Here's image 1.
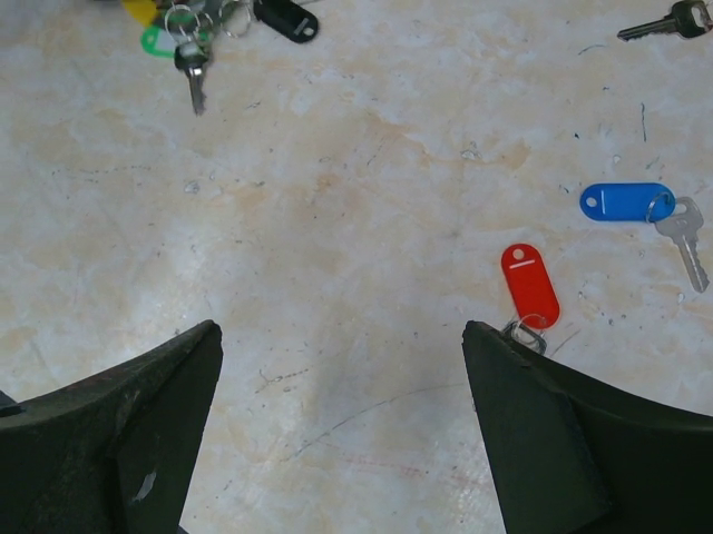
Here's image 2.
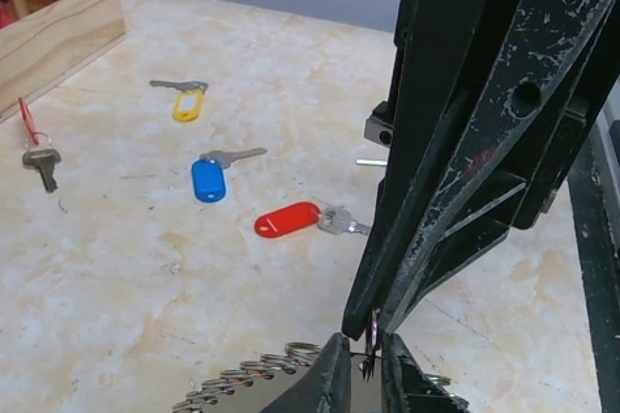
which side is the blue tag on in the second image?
left
